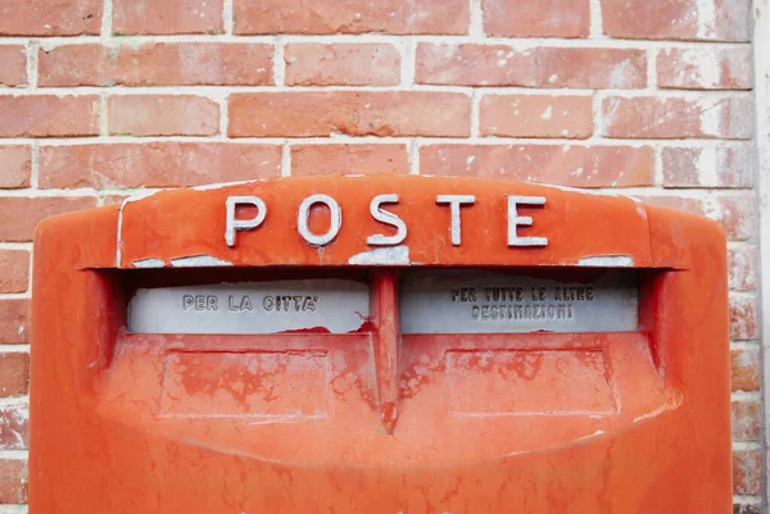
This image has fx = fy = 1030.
Operator: In this picture, how far from the camera is the vertical divider between slots (millimeters)?
Robot: around 742 millimeters
Operator: In this picture, how far from the camera is the metal slot cover located at 253,308 (millimeters)?
Robot: around 774 millimeters
Operator: In this picture, how far from the camera is the red brick located at 349,114 (millimeters)?
Robot: around 1057 millimeters
Operator: In this picture, how far from the camera is the surface at 104,153 (millimeters)?
Robot: around 1055 millimeters
